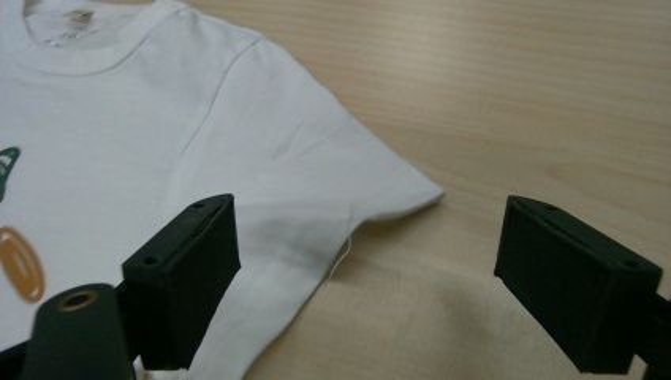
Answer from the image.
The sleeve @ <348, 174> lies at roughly fifteen centimetres from the camera.
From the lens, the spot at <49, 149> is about seventeen centimetres away.
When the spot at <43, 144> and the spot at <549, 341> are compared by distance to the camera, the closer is the spot at <549, 341>.
